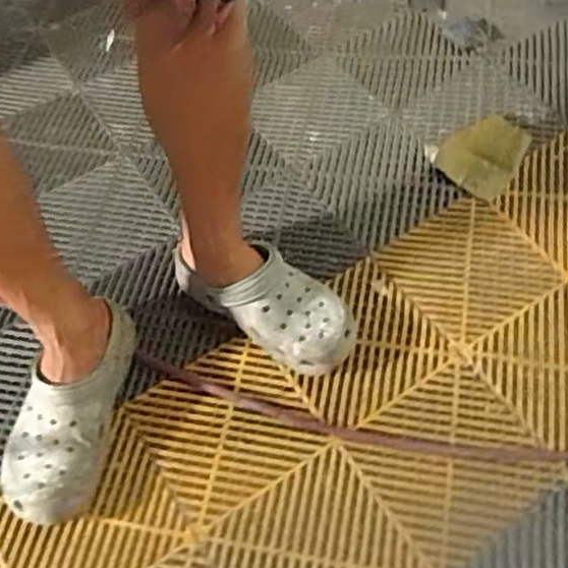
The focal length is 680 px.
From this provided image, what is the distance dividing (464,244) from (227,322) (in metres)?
0.363

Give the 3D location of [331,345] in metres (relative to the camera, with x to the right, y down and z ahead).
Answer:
(0.060, 0.078, 0.855)

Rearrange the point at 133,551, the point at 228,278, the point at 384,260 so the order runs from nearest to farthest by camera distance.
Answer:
the point at 133,551 → the point at 228,278 → the point at 384,260

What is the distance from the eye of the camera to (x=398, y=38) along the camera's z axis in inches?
47.86

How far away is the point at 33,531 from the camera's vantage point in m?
0.814

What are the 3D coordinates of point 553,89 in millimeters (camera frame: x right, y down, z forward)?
(453, -328, 1123)

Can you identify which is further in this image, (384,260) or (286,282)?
(384,260)

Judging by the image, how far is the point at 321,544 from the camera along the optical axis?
784 millimetres

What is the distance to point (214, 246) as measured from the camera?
861mm

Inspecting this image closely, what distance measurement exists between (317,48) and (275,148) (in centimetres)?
26.0

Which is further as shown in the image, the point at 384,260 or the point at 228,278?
the point at 384,260

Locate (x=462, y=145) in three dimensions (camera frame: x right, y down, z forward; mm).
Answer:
(285, -221, 1067)

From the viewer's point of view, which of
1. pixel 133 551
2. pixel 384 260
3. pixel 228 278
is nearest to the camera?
pixel 133 551

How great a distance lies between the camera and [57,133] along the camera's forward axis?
3.832ft

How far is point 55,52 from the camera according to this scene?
50.11 inches

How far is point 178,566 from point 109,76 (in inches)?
33.27

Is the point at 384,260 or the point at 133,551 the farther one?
the point at 384,260

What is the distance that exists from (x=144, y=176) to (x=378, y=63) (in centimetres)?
45.8

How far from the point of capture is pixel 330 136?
1.109 m

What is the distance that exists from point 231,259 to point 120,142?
0.387 m

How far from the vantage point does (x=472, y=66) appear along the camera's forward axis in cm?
114.9

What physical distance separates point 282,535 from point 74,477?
25.1 cm

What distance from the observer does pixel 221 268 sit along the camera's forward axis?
2.891 ft
